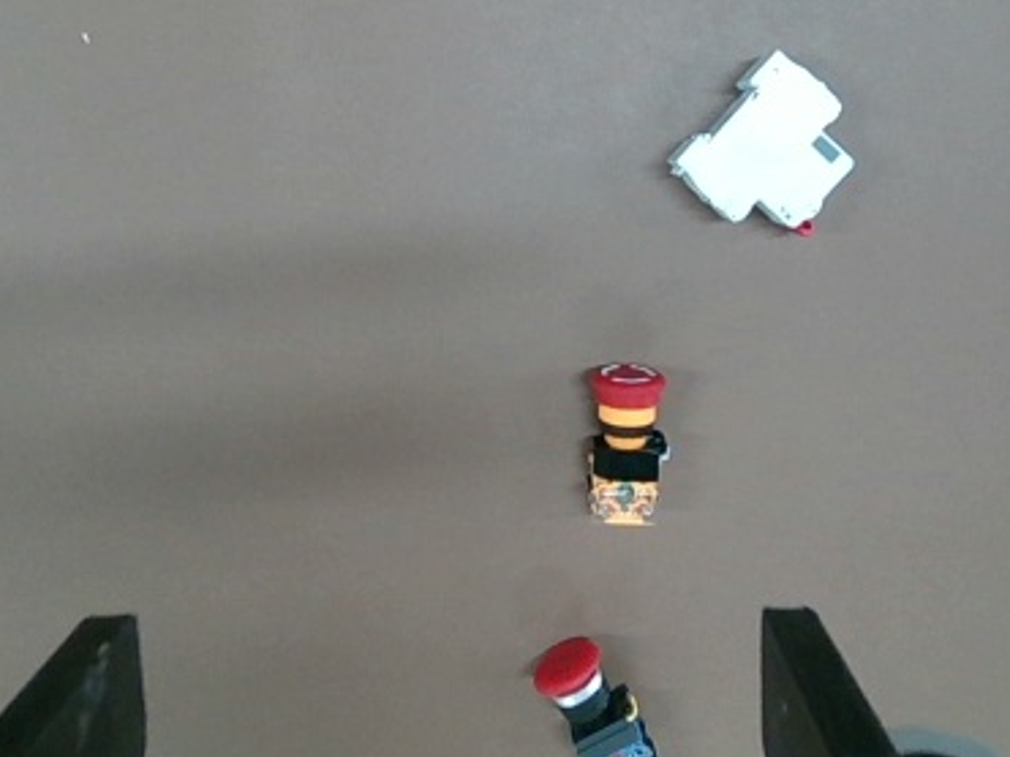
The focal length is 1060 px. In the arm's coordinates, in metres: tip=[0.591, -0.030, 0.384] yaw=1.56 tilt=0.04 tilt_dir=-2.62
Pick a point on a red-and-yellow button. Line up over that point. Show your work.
Red-and-yellow button: pixel (624, 447)
Spot straight below the gripper: (507, 297)
Offset right in the image ≈ 0.059 m
Offset up in the image ≈ -0.074 m
Image right, in the arm's axes = (cos(yaw), sin(yaw)) = (cos(1.56), sin(1.56)) = (0.011, 1.000)
Image up, in the arm's axes = (-sin(yaw), cos(yaw)) = (-1.000, 0.011)
Move = offset right × image right + offset up × image up = 0.059 × (0.011, 1.000) + (-0.074) × (-1.000, 0.011) = (0.075, 0.058) m
Goal = tip + move = (0.591, -0.030) + (0.075, 0.058) = (0.666, 0.028) m
Distance to move = √(0.075² + 0.058²) = 0.095 m
Lined up before moving (within 0.02 m)? 0.095 ≥ 0.02, so no
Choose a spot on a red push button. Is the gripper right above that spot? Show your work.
Red push button: pixel (597, 714)
Spot straight below the gripper: (507, 297)
Offset right in the image ≈ 0.044 m
Offset up in the image ≈ -0.220 m
Image right, in the arm's axes = (cos(yaw), sin(yaw)) = (cos(1.56), sin(1.56)) = (0.011, 1.000)
Image up, in the arm's axes = (-sin(yaw), cos(yaw)) = (-1.000, 0.011)
Move = offset right × image right + offset up × image up = 0.044 × (0.011, 1.000) + (-0.220) × (-1.000, 0.011) = (0.220, 0.042) m
Goal = tip + move = (0.591, -0.030) + (0.220, 0.042) = (0.811, 0.012) m
Distance to move = √(0.220² + 0.042²) = 0.224 m
Lined up (within 0.02 m)? 0.224 ≥ 0.02, so no
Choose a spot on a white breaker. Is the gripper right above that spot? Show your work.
White breaker: pixel (763, 142)
Spot straight below the gripper: (507, 297)
Offset right in the image ≈ 0.126 m
Offset up in the image ≈ 0.078 m
Image right, in the arm's axes = (cos(yaw), sin(yaw)) = (cos(1.56), sin(1.56)) = (0.011, 1.000)
Image up, in the arm's axes = (-sin(yaw), cos(yaw)) = (-1.000, 0.011)
Move = offset right × image right + offset up × image up = 0.126 × (0.011, 1.000) + 0.078 × (-1.000, 0.011) = (-0.077, 0.127) m
Goal = tip + move = (0.591, -0.030) + (-0.077, 0.127) = (0.514, 0.097) m
Distance to move = √((-0.077)² + 0.127²) = 0.149 m
Lined up (within 0.02 m)? 0.149 ≥ 0.02, so no
